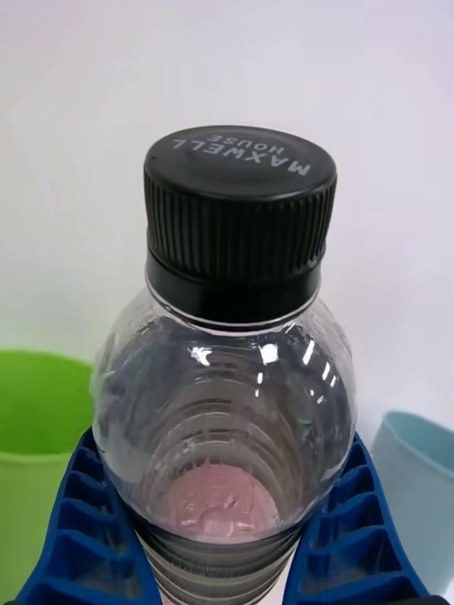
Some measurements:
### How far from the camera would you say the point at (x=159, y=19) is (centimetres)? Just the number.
34.7

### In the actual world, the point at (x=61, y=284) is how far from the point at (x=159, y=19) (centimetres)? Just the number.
27.2

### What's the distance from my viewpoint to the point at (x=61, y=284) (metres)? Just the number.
0.380

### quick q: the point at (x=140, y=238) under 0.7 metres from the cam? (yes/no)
Yes.

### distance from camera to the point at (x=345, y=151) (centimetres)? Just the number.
45.0

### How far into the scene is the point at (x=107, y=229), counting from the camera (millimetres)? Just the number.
380

